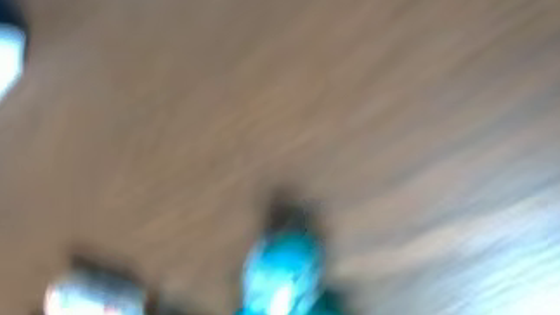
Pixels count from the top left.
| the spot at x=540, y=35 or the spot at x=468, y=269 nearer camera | the spot at x=540, y=35 |
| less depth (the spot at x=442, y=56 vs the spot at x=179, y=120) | the spot at x=442, y=56 |
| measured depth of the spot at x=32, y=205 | 13.7 inches |
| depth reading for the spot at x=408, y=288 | 9.8 inches |
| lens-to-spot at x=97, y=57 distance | 11.5 inches |
